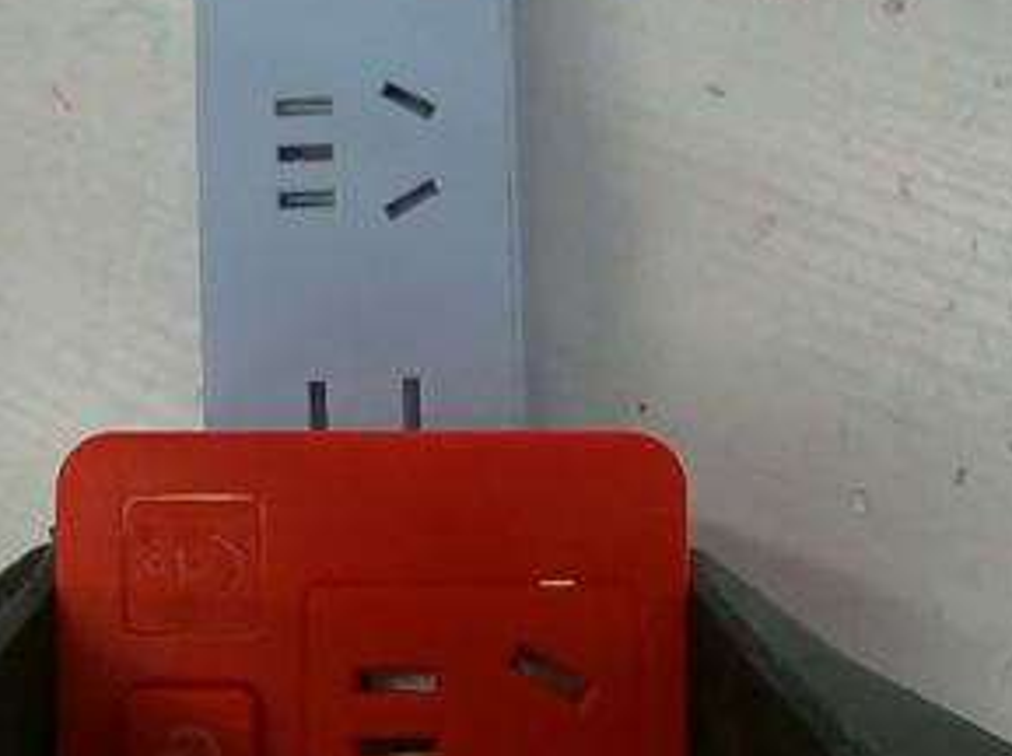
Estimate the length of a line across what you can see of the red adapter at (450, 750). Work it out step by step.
True size ≈ 5.7 cm
Edge pixels: (61, 750), (684, 750)
Size in the image = 684 − 61 = 623 px
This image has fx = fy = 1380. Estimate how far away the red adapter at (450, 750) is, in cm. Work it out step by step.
Depth = focal length × true size ÷ size in the image = 1380 × 5.7 ÷ 623 = 12.6 cm
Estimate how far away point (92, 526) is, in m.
0.13
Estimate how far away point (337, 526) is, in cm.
12.8
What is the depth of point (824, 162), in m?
0.20
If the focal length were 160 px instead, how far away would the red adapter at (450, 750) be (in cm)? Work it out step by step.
Depth = focal length × true size ÷ size in the image = 160 × 5.7 ÷ 623 = 1.5 cm
